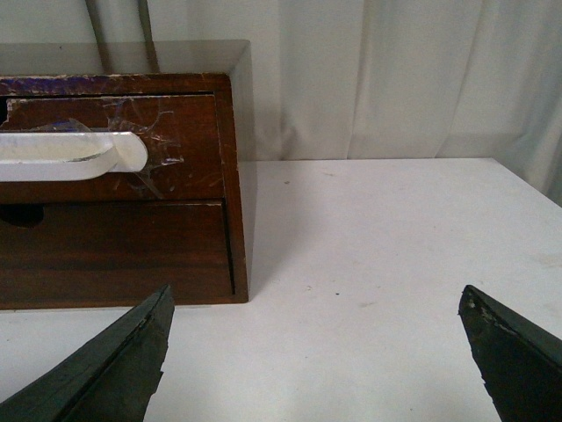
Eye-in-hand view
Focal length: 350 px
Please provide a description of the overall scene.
A dark brown wooden cabinet with a large white handle on its front stands at the left of a white surface. Pale fabric hangs across the background, and the right side of the surface is clear. Two black gripper fingers extend into view from the lower corners.
Tell me the distance between the camera and the curtain at pixel (395,79).
553 mm
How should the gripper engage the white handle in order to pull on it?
Close the fingers gently around the handle and pull straight outwards, since it appears to be held on with tape.
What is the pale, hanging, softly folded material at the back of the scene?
A white curtain.
So how far is the surface at (277,408) from the surface at (131,402)?
209 mm
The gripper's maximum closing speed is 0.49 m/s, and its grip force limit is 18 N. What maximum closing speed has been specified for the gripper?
The specified maximum closing speed is 0.49 m/s.
In the actual world, the drawer at pixel (189,132) is how far from the curtain at pixel (395,79)?
422 mm
